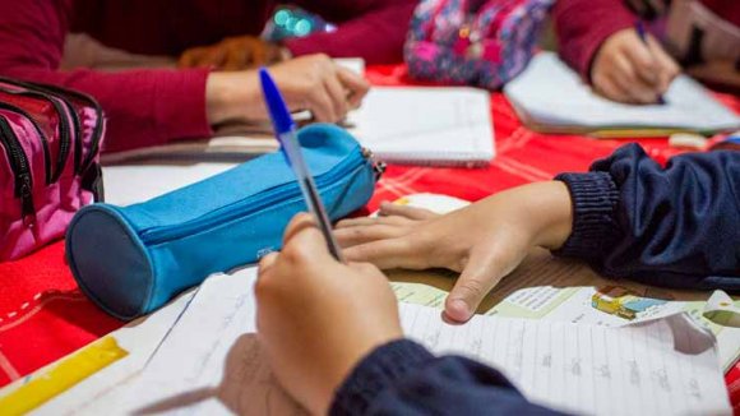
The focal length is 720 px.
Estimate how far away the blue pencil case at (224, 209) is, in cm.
56.1
